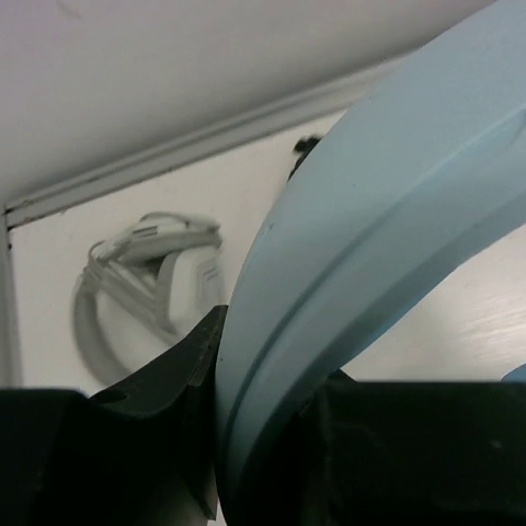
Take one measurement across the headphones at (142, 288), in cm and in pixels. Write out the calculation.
Real size ≈ 21.5 cm
Edge pixels: (74, 334), (219, 237)
Size in pixels = √((219 − 74)² + (334 − 237)²) = 174 px
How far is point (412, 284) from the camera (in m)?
0.06
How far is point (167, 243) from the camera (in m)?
0.46
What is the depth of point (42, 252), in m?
0.61
